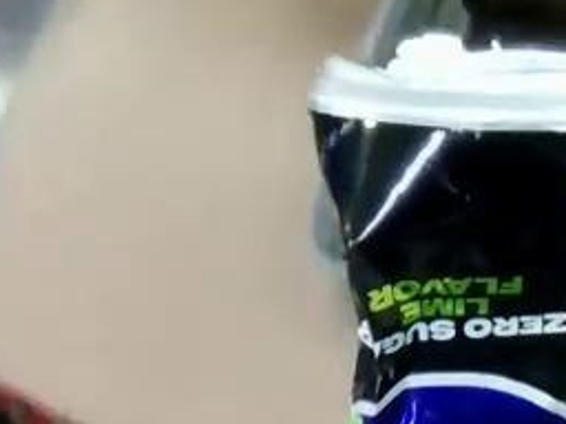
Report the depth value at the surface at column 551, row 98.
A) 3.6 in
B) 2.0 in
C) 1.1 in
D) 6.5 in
A) 3.6 in
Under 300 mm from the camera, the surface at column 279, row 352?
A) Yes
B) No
B) No
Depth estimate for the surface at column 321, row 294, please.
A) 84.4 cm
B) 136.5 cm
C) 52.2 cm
C) 52.2 cm
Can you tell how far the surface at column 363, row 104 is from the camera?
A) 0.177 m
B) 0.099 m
B) 0.099 m
